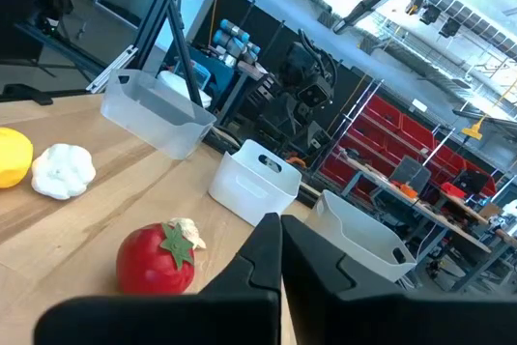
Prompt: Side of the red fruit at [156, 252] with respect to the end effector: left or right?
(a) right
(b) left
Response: (b)

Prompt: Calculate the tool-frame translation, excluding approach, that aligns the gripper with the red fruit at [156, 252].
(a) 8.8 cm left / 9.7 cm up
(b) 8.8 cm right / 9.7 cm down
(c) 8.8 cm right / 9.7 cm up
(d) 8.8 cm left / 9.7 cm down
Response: (d)

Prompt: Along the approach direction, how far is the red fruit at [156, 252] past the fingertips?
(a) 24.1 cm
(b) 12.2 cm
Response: (b)

